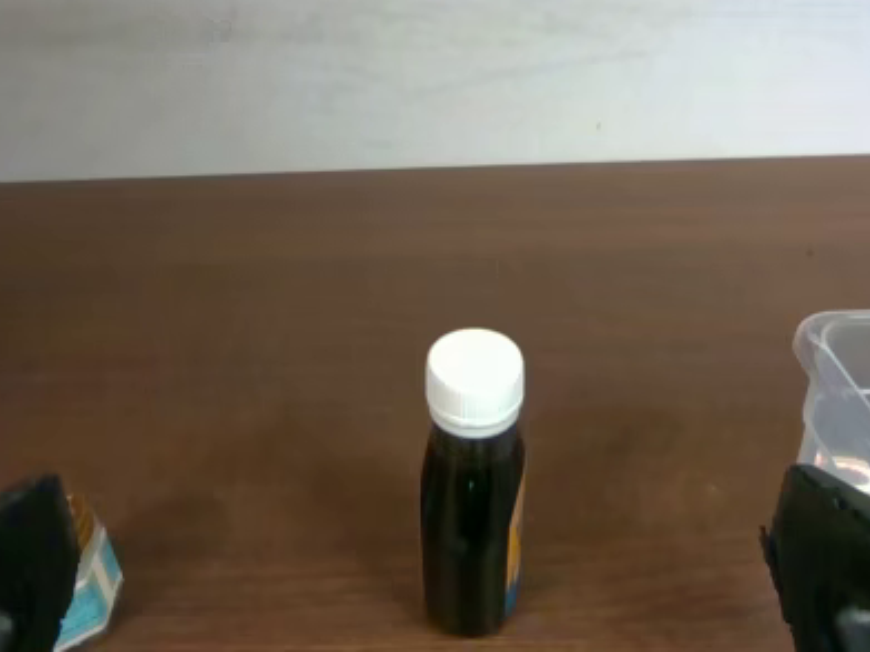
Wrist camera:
> Tell me whether the jaws would still fall short of the dark bottle once pushed 0.13 m along their axis. Return a boolean.
False
> Side offset from my fingertips to the dark bottle? Tell me briefly.
Roughly 0.015 m to the right.
